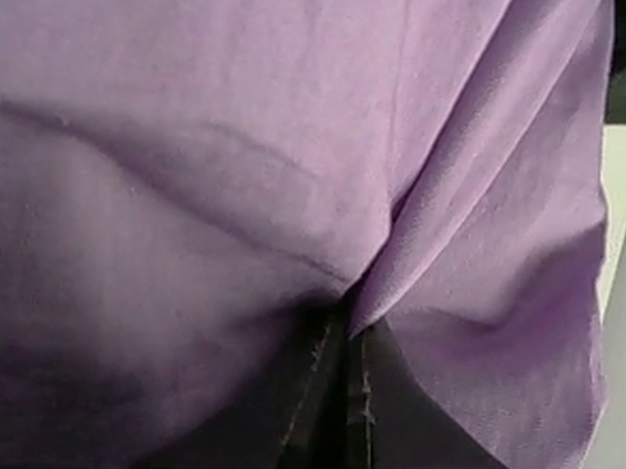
If I'm looking through this camera, how far away is point 47,310? Report lengths in metres. Just the number.
Answer: 0.079
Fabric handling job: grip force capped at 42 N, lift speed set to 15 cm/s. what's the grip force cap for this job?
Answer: The grip force is capped at 42 N.
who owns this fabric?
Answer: Can't tell from the photo.
distance from camera to the spot seen at 126,30? Report lengths in metres. Just the number.
Answer: 0.069
Which object has the greater depth, point 128,37 or point 284,128?
Answer: point 284,128
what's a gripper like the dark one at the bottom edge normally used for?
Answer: It's used for grasping and holding things.
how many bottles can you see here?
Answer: There are no bottles in view.
